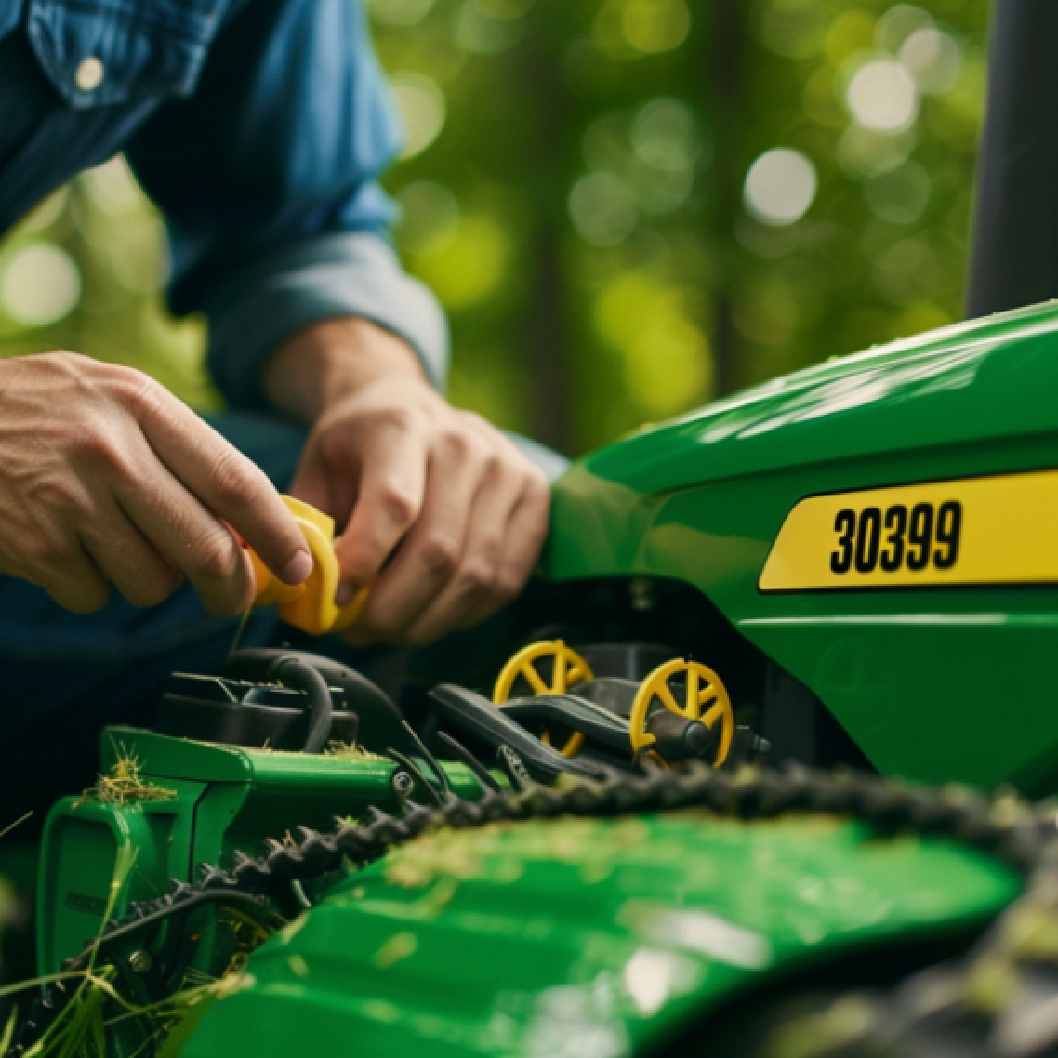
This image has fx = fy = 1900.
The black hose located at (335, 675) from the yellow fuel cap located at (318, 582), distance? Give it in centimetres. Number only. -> 5.0
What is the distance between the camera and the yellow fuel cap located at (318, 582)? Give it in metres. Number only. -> 0.744
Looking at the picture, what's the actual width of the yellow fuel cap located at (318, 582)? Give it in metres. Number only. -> 0.054
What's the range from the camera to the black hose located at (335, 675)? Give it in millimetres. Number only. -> 708
